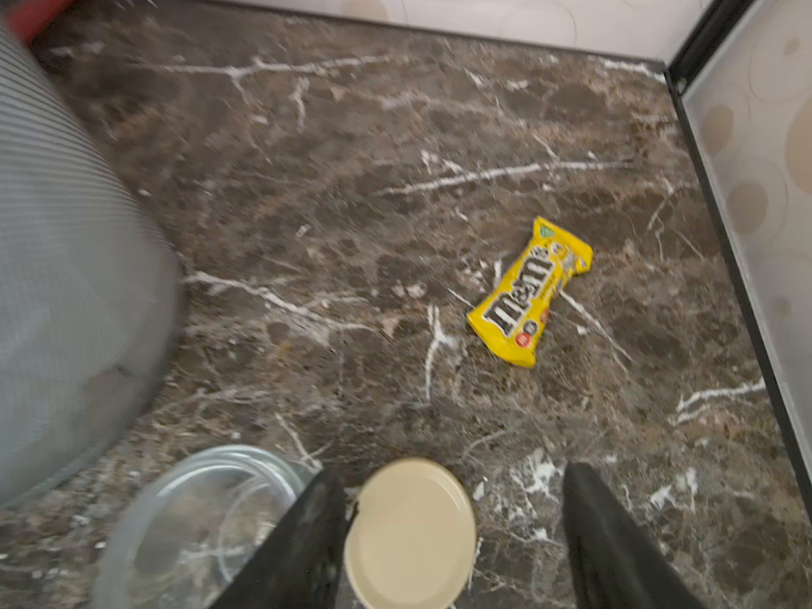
the beige lid lateral displacement relative to the gripper	2.8 cm left
fingers-to-beige lid vertical offset, tool frame	17.2 cm down
the beige lid camera depth	24.8 cm
